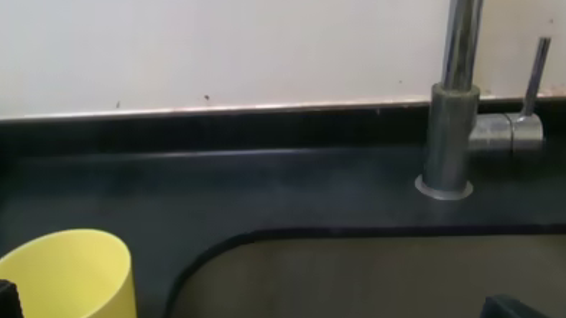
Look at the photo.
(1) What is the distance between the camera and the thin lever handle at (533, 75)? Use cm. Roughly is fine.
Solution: Looks like 37 cm.
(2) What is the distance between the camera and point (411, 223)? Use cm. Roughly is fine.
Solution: Looks like 37 cm.
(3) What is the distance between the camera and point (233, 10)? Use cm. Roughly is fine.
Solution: Looks like 44 cm.
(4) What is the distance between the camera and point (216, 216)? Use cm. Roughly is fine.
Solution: Looks like 39 cm.
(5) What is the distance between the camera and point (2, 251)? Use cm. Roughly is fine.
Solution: Looks like 37 cm.
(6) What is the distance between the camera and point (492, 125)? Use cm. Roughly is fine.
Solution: Looks like 38 cm.
